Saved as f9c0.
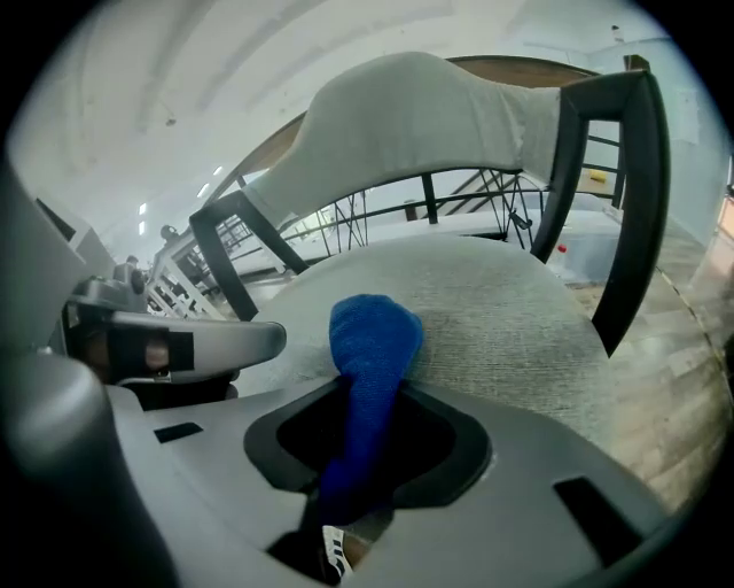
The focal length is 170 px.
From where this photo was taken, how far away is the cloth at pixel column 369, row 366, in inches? 3.8 in
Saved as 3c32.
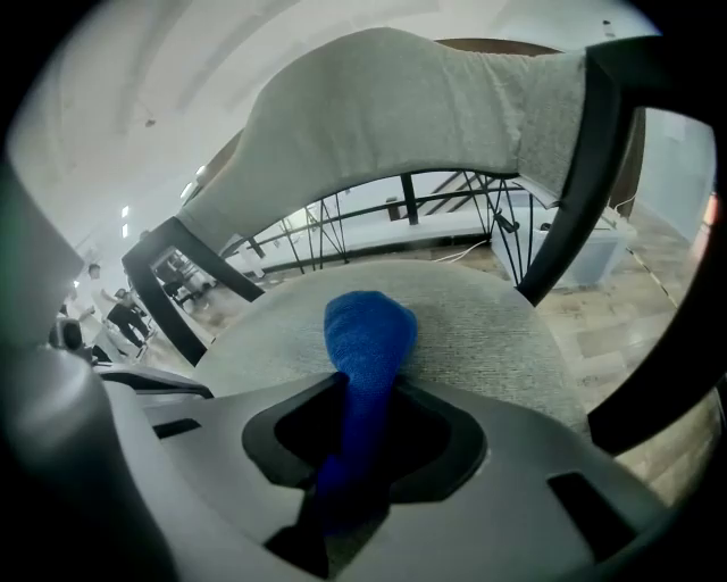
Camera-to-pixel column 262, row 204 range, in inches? 10.2 in
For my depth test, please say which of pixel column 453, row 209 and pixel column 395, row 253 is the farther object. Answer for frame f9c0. pixel column 453, row 209
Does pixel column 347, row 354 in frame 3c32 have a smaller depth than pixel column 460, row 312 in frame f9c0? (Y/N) Y
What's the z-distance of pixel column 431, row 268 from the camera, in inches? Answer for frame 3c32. 7.6 in
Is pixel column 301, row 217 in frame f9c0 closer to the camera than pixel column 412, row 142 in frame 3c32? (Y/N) N
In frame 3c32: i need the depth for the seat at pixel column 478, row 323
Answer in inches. 4.7 in
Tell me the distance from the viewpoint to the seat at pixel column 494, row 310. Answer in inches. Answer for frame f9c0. 5.0 in
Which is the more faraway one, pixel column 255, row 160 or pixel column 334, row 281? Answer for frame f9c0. pixel column 255, row 160
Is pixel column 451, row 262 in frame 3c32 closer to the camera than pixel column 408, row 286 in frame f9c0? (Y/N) N
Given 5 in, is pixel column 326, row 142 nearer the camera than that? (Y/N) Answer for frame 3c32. N
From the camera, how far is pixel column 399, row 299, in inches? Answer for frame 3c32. 6.6 in
